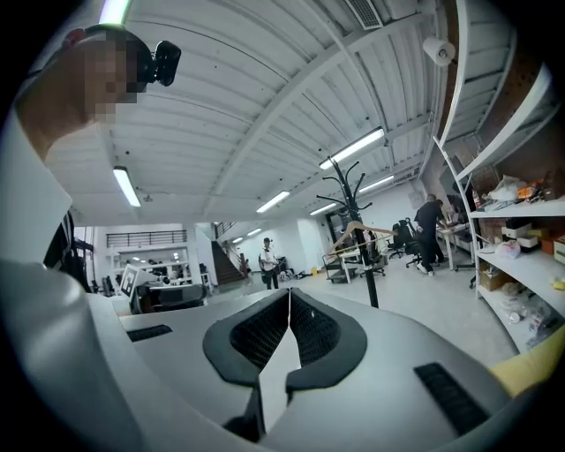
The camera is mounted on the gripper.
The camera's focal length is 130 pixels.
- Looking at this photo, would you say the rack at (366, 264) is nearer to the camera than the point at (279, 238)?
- yes
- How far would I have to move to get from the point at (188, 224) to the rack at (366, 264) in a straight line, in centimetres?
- 446.7 centimetres
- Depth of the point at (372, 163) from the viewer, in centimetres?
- 315.3 centimetres
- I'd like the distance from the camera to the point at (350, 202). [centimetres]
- 80.3 centimetres
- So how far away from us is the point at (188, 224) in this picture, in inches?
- 137.9 inches
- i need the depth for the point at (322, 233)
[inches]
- 215.1 inches
